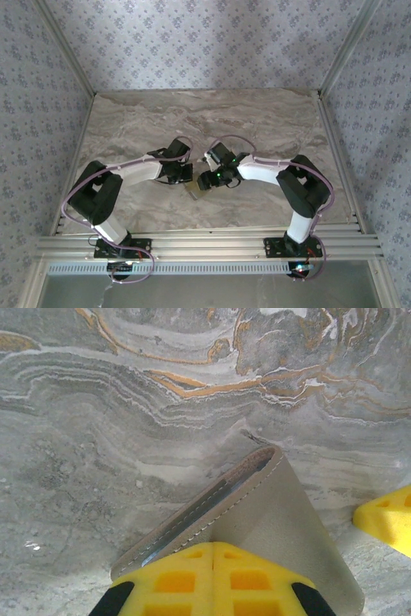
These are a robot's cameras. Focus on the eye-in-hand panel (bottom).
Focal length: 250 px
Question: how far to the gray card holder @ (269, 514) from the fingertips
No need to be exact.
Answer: roughly 3 centimetres

